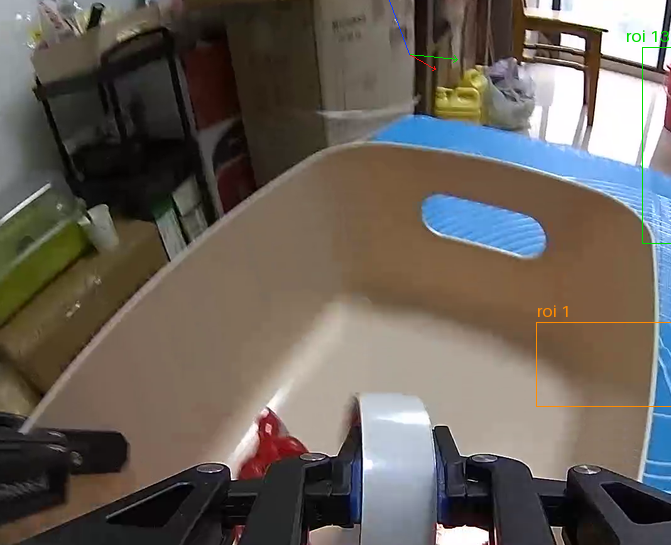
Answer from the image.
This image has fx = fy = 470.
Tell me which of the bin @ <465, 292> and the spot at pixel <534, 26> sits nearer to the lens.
That would be the bin @ <465, 292>.
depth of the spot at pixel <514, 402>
26.1 cm.
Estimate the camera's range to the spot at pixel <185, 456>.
About 23.0 cm.
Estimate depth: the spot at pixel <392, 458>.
I'd say 10.1 cm.
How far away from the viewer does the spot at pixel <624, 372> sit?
The spot at pixel <624, 372> sits about 17.7 cm away.
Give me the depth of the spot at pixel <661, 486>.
It's about 20.0 cm away.
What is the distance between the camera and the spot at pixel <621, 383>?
Roughly 17.5 cm from the viewpoint.
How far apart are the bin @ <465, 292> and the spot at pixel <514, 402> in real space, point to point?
About 8.2 cm apart.
